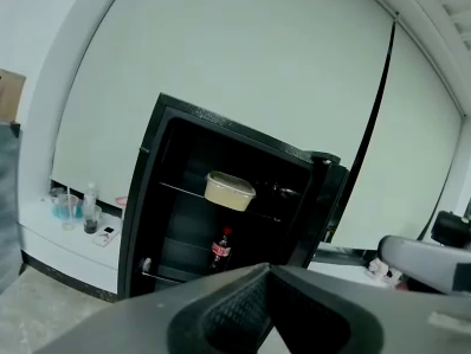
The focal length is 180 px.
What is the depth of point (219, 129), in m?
0.33
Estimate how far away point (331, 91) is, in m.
0.99
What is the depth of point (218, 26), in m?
0.75
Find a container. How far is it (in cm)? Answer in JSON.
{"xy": [225, 190], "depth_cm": 39.4}
